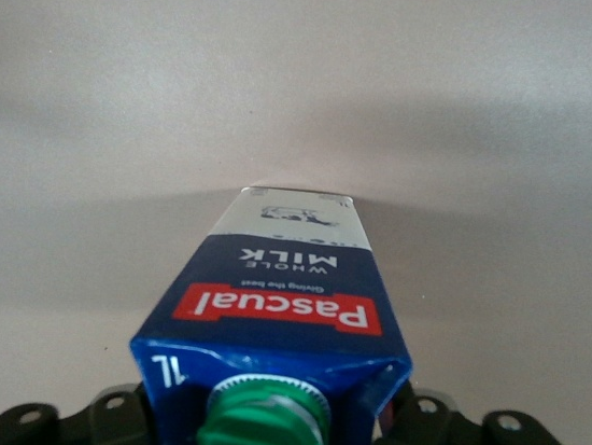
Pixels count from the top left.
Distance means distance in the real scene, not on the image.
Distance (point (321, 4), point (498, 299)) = 9.3 in
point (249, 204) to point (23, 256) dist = 7.3 in
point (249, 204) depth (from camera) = 9.2 in
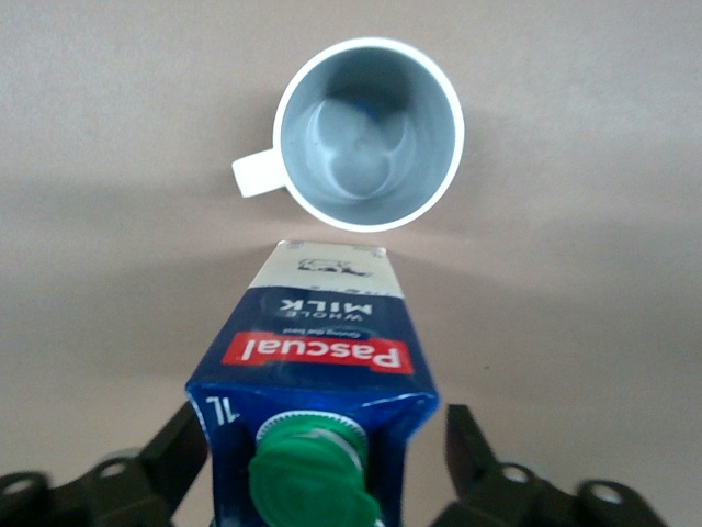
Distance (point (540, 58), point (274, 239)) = 8.1 in
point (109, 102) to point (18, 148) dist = 2.7 in
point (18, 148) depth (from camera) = 10.8 in
